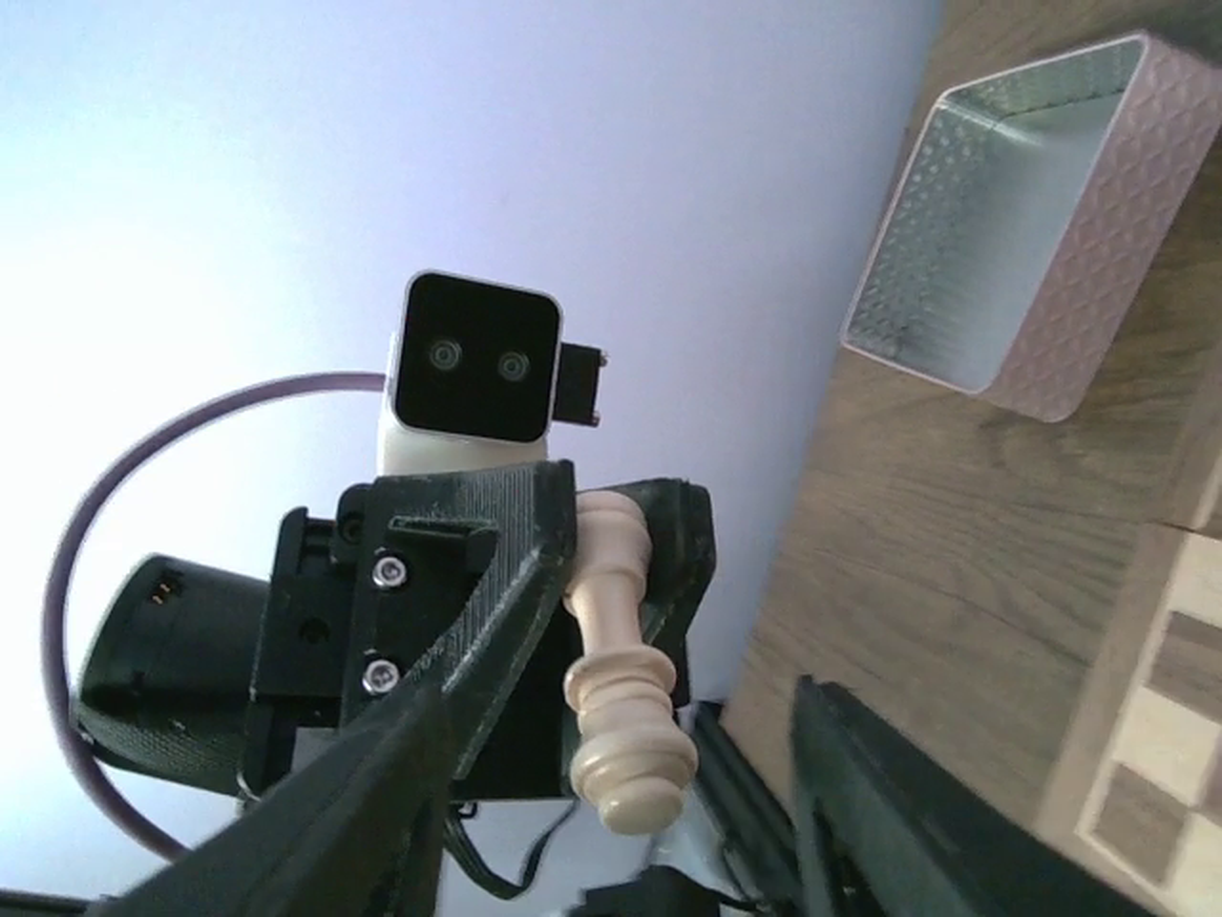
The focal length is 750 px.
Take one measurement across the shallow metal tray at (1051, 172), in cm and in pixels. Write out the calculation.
Actual size ≈ 19.6 cm
Opposite edges: (951, 386), (1111, 41)
Size in the image = √((1111 - 951)² + (386 - 41)²) = 380 px
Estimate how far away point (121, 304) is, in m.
0.581
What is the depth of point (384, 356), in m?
0.624
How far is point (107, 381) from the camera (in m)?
0.585
